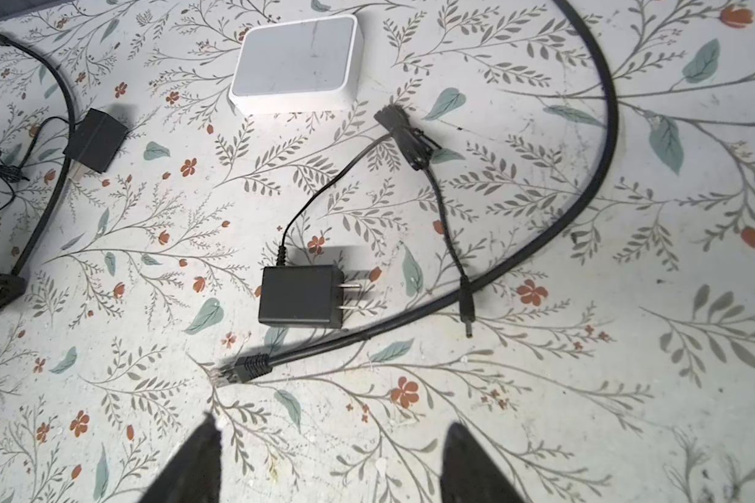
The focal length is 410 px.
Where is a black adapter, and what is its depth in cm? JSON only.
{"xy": [301, 297], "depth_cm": 25.2}
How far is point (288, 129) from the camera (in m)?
0.33
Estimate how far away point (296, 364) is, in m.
0.27
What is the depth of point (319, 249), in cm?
28.8
